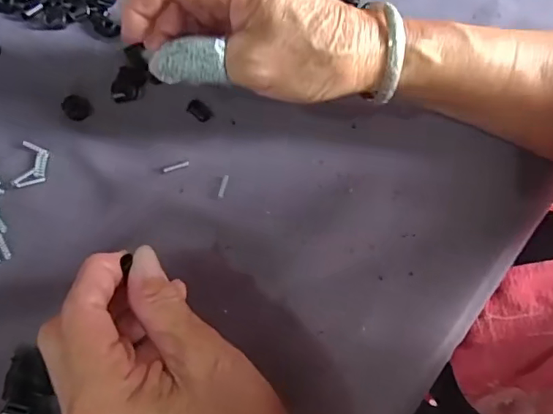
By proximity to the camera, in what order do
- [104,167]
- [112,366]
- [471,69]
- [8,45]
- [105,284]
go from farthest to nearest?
[8,45], [104,167], [471,69], [105,284], [112,366]

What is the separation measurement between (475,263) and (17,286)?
0.808 ft

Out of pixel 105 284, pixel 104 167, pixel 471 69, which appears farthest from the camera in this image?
pixel 104 167

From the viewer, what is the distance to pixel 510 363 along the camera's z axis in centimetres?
38.1

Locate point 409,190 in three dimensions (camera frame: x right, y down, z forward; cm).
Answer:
(7.7, -1.0, 30.6)

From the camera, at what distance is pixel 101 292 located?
0.216 metres

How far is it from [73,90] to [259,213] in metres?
0.144

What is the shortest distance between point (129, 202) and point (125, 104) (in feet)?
0.225

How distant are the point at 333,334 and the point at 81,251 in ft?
0.465

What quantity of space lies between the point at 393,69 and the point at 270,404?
0.169 metres

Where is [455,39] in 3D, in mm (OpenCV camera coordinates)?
(91, -85, 269)

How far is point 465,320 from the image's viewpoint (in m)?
0.287

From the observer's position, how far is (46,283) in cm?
27.5

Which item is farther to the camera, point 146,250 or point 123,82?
point 123,82

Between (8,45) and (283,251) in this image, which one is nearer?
(283,251)

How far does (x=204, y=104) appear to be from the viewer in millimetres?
327

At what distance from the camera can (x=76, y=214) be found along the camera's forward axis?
295 millimetres

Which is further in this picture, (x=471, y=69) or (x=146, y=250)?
(x=471, y=69)

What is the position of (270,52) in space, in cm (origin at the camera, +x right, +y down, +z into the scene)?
(-0.3, -7.5, 25.4)

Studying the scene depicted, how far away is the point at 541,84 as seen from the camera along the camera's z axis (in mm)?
278

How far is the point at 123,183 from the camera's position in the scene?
304 mm

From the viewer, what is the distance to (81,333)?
0.661 ft

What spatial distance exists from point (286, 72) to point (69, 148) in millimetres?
142
